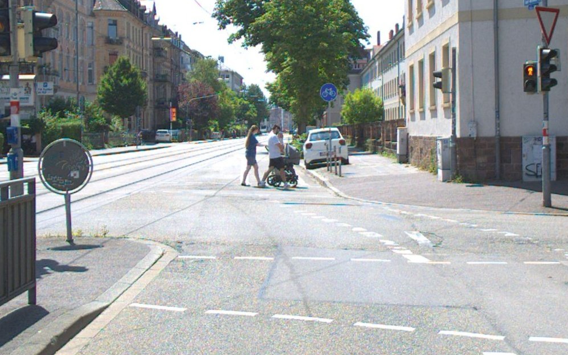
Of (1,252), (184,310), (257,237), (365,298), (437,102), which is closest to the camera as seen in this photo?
(1,252)

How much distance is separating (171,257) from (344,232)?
3.34 metres

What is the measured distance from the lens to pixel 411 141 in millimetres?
33477

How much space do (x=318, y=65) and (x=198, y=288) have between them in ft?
138

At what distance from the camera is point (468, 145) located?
2312 cm

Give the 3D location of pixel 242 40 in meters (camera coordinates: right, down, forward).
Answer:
(-2.99, -9.39, 65.85)

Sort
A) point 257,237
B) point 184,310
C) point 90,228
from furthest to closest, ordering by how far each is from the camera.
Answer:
point 90,228
point 257,237
point 184,310

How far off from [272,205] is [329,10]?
34.9 meters

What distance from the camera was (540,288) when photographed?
9224mm

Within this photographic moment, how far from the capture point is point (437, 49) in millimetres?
26691

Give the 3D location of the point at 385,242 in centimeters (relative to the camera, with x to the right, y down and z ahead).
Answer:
(139, 84, 1254)

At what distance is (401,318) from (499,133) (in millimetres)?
15722

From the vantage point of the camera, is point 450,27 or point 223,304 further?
point 450,27

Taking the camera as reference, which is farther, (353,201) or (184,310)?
(353,201)

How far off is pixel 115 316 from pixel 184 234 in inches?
224

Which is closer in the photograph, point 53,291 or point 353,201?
point 53,291

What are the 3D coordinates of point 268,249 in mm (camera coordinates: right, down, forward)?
(-201, 881, 11907)

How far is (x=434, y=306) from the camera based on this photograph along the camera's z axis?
8334 mm

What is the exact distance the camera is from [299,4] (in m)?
51.6

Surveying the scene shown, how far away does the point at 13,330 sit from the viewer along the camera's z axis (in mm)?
6561

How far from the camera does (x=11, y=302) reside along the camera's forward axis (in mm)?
6984

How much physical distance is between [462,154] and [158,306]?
52.6 feet

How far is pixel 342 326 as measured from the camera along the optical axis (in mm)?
7414
